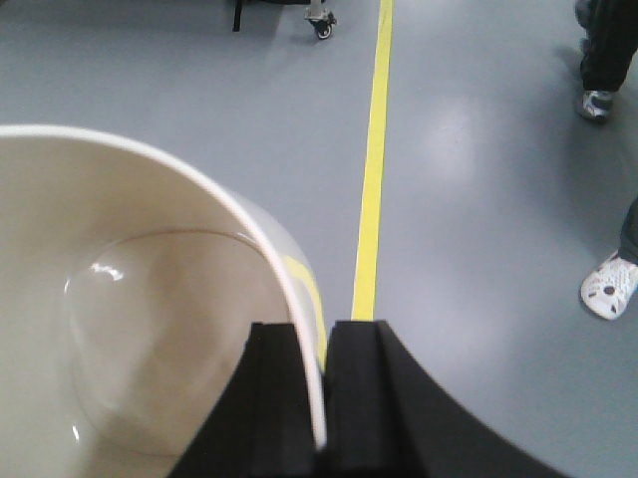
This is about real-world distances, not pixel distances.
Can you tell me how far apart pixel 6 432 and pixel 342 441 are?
189mm

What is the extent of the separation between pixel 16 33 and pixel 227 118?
99.3 centimetres

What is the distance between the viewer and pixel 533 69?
1859 millimetres

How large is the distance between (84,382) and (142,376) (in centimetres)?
2.1

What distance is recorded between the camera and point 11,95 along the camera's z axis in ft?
5.567

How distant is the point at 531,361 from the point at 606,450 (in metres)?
0.221

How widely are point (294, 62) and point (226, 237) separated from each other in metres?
1.774

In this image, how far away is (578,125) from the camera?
1.671 m

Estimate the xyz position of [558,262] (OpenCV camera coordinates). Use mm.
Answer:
(637, 109, 1333)

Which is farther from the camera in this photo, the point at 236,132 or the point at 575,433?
the point at 236,132

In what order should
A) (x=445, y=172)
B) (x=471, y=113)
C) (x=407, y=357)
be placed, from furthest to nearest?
(x=471, y=113), (x=445, y=172), (x=407, y=357)

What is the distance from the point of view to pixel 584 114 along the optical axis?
1.684 metres

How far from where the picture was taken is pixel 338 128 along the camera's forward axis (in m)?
1.635

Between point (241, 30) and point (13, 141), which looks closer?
point (13, 141)

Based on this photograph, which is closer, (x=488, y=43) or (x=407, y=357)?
(x=407, y=357)

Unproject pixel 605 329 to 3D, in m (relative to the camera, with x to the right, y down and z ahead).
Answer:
(0.694, 0.262, 1.216)

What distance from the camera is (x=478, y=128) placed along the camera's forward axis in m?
1.649

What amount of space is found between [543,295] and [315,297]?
127.3 centimetres

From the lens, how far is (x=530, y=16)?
2.095 metres

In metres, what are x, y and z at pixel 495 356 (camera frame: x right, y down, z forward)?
(0.411, 0.316, 1.167)

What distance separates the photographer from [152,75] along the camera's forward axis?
1.785m

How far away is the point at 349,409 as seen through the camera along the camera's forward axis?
89 mm

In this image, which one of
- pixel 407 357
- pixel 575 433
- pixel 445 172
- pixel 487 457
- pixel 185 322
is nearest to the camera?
pixel 487 457
